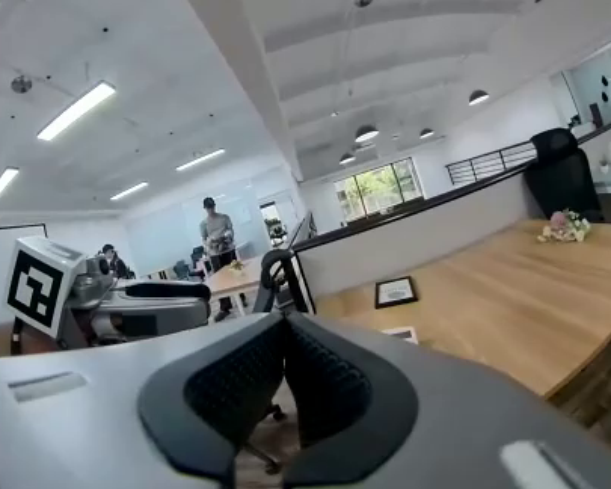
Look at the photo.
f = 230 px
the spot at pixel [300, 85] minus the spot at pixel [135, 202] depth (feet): -4.7
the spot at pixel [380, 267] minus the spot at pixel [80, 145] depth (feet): -6.4
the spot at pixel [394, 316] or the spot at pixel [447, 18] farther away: spot at pixel [447, 18]
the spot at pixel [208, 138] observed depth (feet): 16.5
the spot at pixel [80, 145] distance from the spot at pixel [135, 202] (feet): 8.4
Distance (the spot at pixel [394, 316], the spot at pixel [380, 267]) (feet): 1.2
